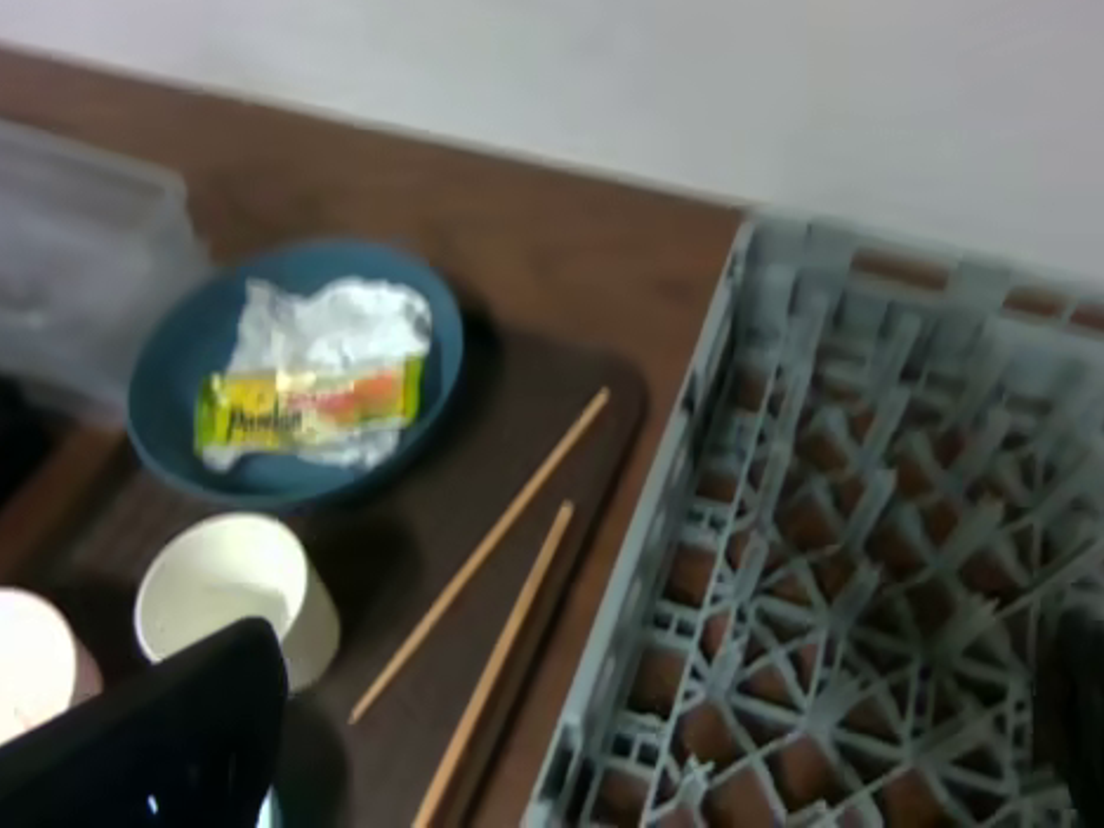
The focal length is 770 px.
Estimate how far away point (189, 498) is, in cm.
47.0
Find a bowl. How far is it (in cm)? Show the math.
Location: (270, 482)
Edges: (143, 457), (453, 302)
Apparent span = sqrt((453 - 143)**2 + (457 - 302)**2) = 347 px
Actual span ~ 20.0 cm
Depth = focal length * actual span / apparent span = 770 * 20.0 / 347 = 44.4 cm
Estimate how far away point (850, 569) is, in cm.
43.9
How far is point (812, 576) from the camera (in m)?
0.430
